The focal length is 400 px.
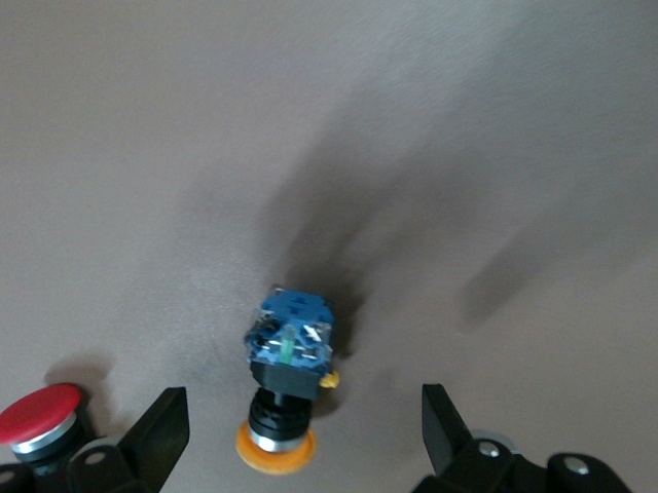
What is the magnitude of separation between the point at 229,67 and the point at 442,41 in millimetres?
85

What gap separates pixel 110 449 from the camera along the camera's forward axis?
0.108 meters

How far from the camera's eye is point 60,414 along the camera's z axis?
0.657 feet

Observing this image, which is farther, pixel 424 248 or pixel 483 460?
pixel 424 248

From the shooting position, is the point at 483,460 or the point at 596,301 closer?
the point at 483,460

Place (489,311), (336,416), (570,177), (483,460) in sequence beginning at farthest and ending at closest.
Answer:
(336,416), (489,311), (570,177), (483,460)

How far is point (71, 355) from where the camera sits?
8.49 inches

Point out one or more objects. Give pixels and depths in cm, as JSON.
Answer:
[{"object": "round orange-yellow cap", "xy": [273, 457], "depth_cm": 17.9}]

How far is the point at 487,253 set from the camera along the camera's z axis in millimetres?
172

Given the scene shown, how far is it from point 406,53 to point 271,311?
11.7cm

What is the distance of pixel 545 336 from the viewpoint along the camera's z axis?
0.180 m

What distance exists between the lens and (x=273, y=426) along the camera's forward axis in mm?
176

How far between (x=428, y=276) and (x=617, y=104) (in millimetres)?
98

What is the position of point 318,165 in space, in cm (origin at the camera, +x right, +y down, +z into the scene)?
(-0.6, -3.5, 17.1)

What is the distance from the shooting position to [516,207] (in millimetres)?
165

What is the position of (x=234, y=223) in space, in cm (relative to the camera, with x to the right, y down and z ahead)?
(-4.4, -1.1, 18.3)

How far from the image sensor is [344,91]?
161 millimetres
